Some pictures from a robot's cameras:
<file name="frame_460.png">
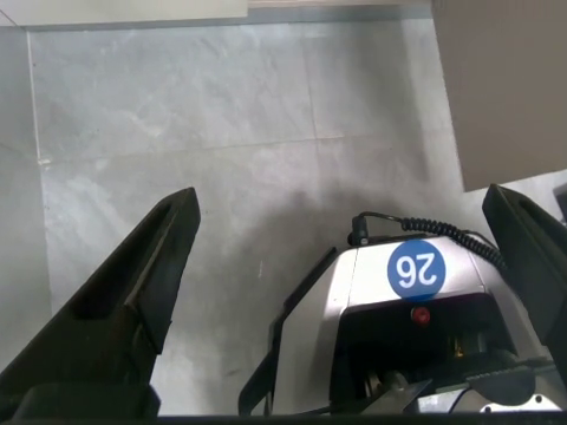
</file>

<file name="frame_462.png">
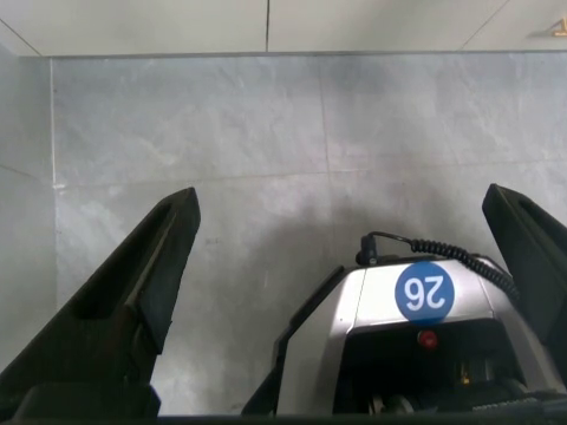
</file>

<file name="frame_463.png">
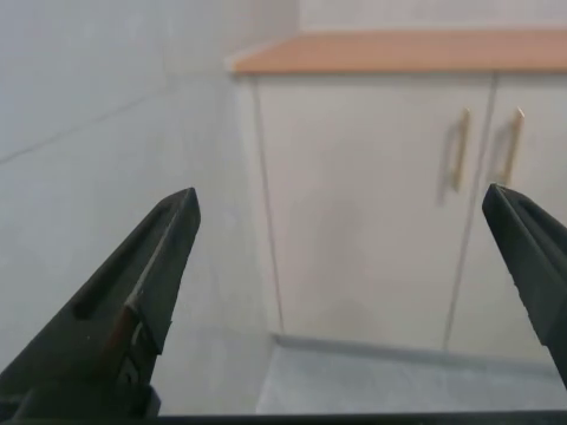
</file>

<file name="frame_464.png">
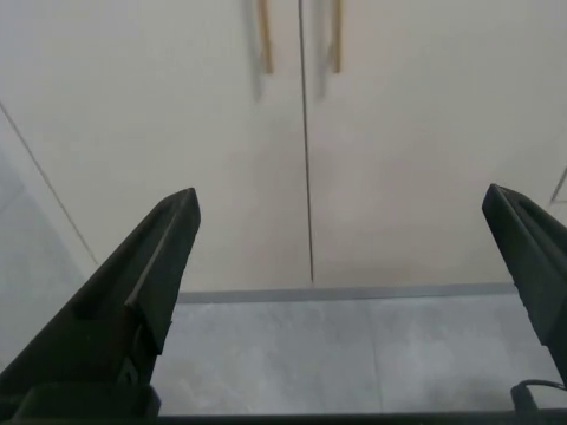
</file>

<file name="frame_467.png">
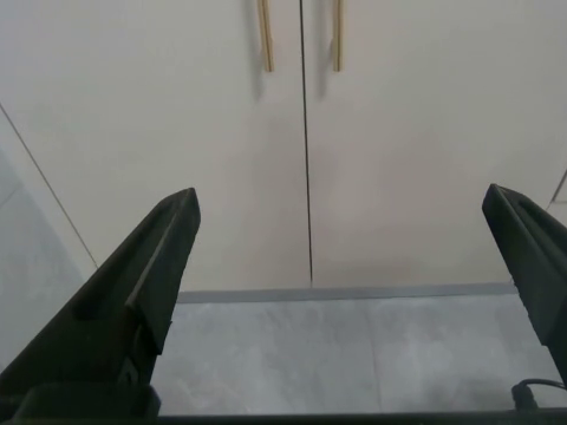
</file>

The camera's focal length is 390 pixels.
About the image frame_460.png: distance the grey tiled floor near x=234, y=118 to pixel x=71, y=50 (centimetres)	35.5
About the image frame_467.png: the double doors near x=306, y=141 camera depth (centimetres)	56.0
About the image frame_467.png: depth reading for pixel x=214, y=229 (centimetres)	68.3
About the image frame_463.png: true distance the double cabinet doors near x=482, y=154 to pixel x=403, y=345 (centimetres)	53.4
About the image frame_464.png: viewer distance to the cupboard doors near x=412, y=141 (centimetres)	54.8
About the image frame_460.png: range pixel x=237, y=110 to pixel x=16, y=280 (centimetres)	52.9
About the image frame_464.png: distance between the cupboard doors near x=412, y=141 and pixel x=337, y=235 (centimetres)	21.8
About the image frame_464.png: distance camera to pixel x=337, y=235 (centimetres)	68.3
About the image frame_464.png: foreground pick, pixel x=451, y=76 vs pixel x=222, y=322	pixel x=451, y=76
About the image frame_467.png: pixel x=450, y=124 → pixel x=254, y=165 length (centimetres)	29.0
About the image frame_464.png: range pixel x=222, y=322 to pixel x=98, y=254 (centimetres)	29.5
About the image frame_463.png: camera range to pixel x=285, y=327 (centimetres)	102.1
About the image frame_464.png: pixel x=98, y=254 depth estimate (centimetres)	73.9
